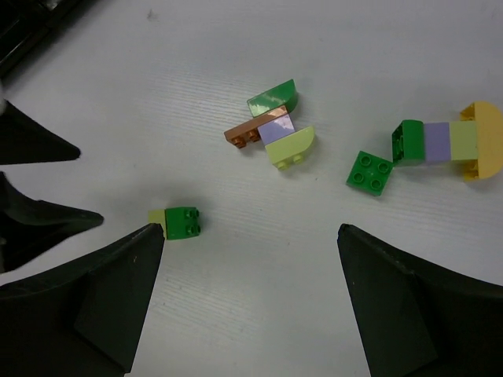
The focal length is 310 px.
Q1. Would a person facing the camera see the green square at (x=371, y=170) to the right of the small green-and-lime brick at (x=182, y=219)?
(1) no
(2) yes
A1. (1) no

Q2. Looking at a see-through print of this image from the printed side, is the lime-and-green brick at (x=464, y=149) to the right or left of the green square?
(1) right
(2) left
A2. (1) right

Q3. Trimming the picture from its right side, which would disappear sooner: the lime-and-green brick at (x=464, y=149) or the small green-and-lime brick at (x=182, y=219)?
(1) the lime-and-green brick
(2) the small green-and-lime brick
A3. (1) the lime-and-green brick

